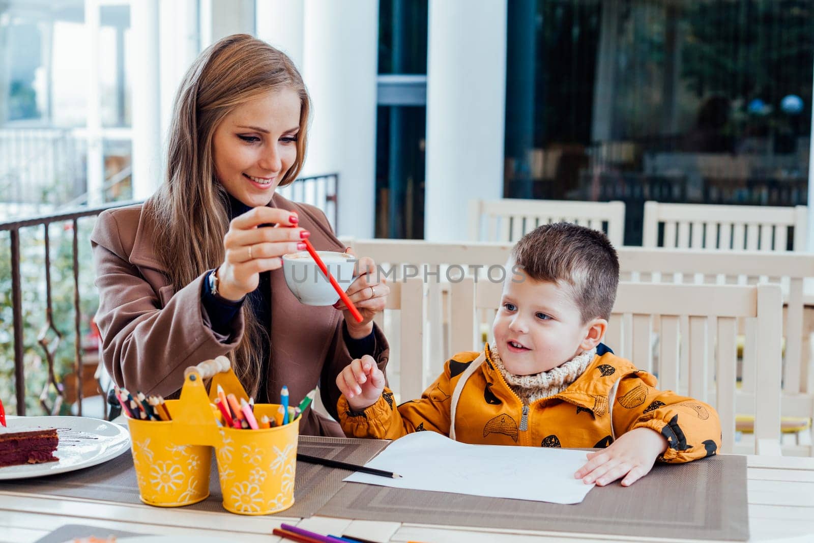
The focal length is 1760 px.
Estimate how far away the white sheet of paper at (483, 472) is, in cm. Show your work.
Edges: (365, 463), (592, 485)
Actual span parallel to the image plane: about 33.8 cm
Span in the image = sqrt((592 - 365)^2 + (485 - 463)^2) = 228 px
Distance from the camera = focal length * actual span / span in the image = 1760 * 33.8 / 228 = 260.9 cm
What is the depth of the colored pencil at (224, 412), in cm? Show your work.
Edges: (219, 400), (232, 427)
Actual span parallel to the image plane: about 4.1 cm
Span in the image = sqrt((232 - 219)^2 + (427 - 400)^2) = 30 px
Distance from the camera = focal length * actual span / span in the image = 1760 * 4.1 / 30 = 240.5 cm
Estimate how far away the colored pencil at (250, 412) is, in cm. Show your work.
Edges: (242, 398), (255, 429)
Actual span parallel to the image plane: about 4.6 cm
Span in the image = sqrt((255 - 242)^2 + (429 - 398)^2) = 34 px
Distance from the camera = focal length * actual span / span in the image = 1760 * 4.6 / 34 = 238.1 cm
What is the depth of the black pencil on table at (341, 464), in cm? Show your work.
Edges: (296, 456), (399, 476)
Actual span parallel to the image plane: about 15.6 cm
Span in the image = sqrt((399 - 296)^2 + (476 - 456)^2) = 105 px
Distance from the camera = focal length * actual span / span in the image = 1760 * 15.6 / 105 = 261.5 cm
